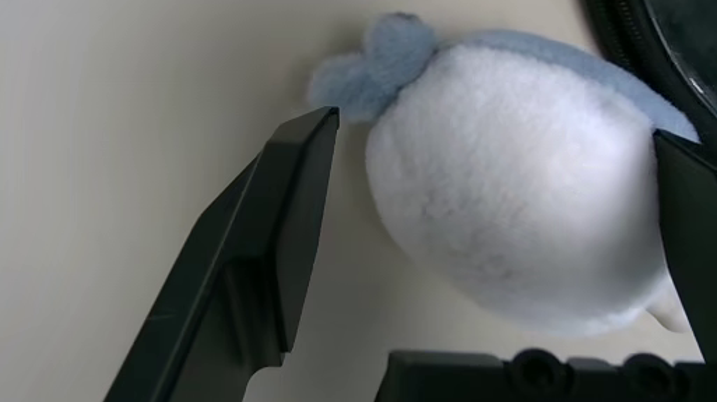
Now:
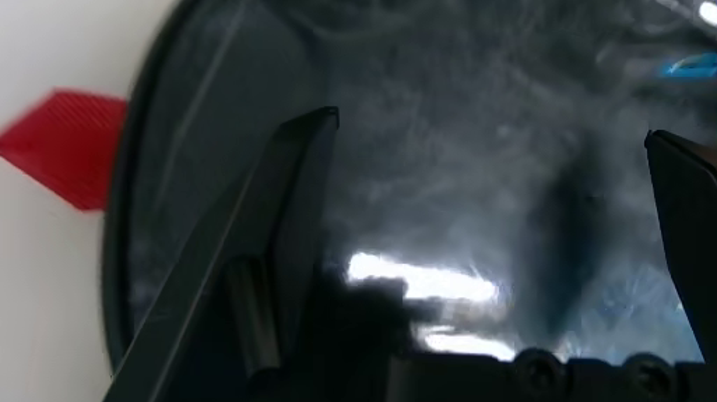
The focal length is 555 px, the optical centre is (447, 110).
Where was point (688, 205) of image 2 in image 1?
on the gripper
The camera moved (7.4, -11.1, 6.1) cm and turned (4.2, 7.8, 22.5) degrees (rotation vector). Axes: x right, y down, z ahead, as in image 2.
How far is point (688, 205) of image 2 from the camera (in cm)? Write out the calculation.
Match in image 1: it moves with the camera, so can't triangulate
Depth by eye ~ 10.6 cm
